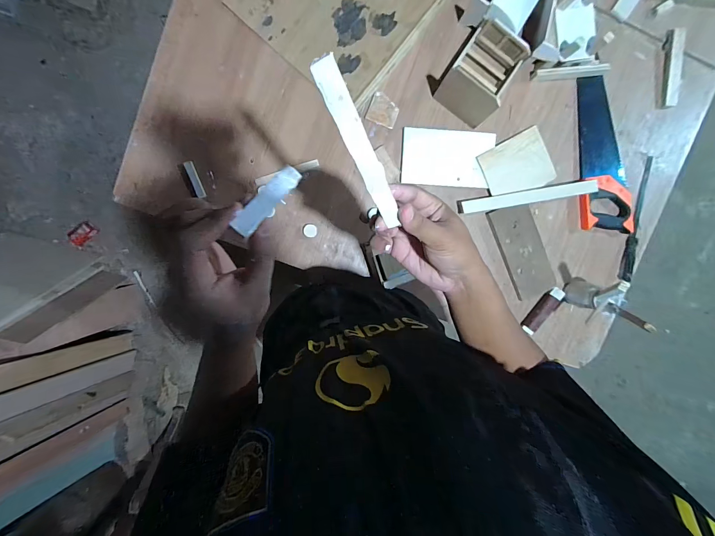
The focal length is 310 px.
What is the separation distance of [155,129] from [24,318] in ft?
2.86

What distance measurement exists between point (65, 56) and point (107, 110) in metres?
0.24

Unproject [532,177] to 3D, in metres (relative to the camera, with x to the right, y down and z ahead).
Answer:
(0.410, -0.211, 0.716)

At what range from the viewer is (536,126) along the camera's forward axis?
0.71 m

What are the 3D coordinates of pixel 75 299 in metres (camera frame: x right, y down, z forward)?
(-1.036, 0.115, 1.127)

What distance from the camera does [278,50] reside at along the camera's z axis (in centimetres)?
65.5

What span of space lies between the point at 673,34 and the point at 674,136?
22.2cm

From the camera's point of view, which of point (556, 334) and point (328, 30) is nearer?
point (328, 30)

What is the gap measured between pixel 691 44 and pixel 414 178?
71.5 centimetres

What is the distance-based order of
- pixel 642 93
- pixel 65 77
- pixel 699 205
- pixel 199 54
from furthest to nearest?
pixel 699 205, pixel 65 77, pixel 642 93, pixel 199 54

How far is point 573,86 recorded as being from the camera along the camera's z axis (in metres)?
0.69

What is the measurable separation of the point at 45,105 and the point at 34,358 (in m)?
1.00

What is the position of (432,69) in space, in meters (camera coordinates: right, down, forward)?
(0.168, -0.441, 0.681)

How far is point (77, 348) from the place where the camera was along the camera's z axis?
3.778ft

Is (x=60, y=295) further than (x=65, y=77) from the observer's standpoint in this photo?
No

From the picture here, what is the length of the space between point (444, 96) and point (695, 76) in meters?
0.60

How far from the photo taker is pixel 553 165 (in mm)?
720

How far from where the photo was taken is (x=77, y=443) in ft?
3.92

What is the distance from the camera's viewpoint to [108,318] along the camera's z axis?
48.87 inches

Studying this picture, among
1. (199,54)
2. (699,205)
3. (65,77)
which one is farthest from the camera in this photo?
(699,205)

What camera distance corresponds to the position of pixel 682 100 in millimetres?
714

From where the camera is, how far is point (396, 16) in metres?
0.66

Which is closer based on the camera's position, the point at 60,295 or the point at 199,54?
the point at 199,54
